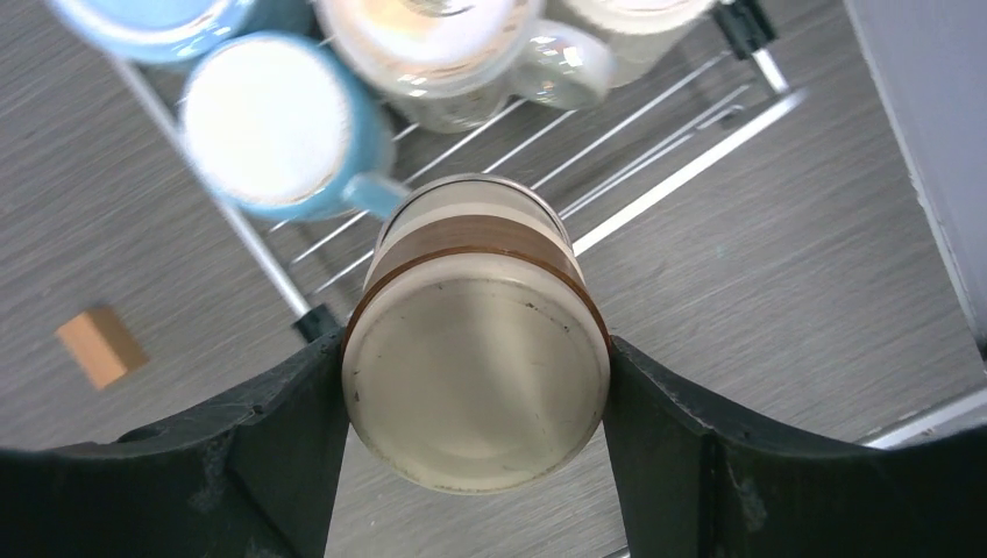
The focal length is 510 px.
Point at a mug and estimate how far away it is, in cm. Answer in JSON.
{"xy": [285, 130], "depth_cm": 21.7}
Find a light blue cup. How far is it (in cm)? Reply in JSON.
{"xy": [155, 31], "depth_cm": 21.6}
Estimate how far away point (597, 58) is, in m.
0.212
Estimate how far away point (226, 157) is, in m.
0.219
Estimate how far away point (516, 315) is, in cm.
11.1
